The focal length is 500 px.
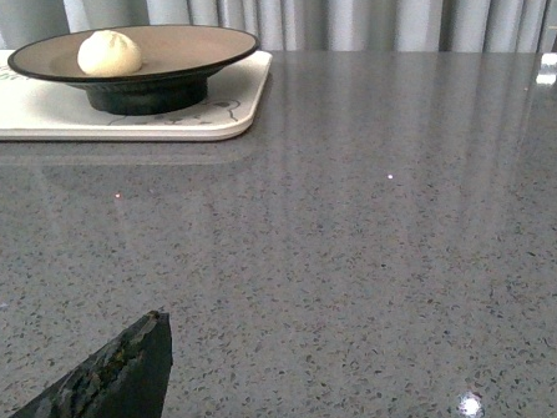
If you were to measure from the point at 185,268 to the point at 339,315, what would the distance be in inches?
3.38

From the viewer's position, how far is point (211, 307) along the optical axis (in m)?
0.233

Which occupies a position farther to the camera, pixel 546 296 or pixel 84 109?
pixel 84 109

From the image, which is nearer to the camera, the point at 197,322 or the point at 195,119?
the point at 197,322

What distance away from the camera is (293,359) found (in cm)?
20.1

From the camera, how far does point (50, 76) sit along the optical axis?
1.319 ft

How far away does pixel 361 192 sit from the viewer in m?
0.325

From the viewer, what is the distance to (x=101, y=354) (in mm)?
87

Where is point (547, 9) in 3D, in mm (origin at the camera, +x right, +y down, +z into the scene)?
(364, -271, 642)

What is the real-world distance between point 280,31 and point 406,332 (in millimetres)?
556

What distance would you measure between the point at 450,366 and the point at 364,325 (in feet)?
0.133

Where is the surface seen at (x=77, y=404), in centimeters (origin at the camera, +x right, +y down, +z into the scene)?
(-2.9, 2.8, 7.4)

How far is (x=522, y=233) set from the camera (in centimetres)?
27.4

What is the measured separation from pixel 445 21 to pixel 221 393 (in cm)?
64.8

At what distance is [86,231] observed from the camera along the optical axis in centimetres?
29.6

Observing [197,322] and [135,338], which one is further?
[197,322]

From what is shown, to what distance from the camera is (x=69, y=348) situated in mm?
215

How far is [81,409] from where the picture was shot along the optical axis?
7.3 cm

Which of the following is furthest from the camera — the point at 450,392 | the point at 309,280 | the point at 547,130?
the point at 547,130

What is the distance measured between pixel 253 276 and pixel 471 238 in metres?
0.124

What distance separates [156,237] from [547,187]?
255mm

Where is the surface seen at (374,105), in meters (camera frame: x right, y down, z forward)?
(0.093, -0.100, 0.476)

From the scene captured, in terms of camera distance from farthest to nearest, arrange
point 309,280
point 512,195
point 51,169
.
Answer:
point 51,169, point 512,195, point 309,280
